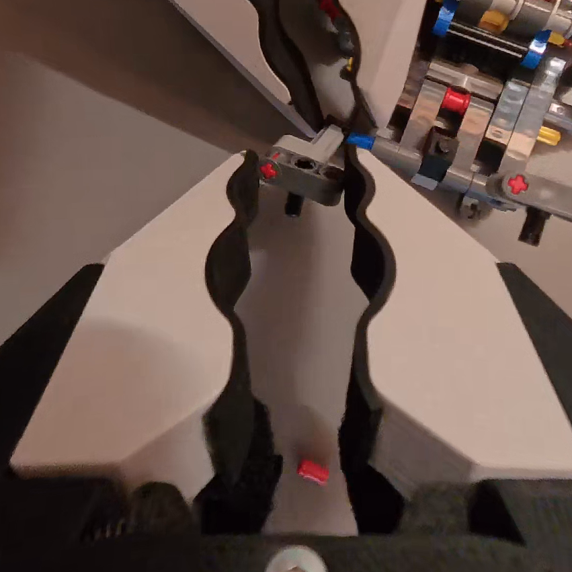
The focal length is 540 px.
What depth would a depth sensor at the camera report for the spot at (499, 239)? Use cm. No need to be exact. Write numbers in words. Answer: eighteen centimetres
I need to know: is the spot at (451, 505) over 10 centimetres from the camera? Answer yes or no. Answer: no
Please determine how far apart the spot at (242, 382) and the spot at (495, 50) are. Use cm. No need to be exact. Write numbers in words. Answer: thirteen centimetres
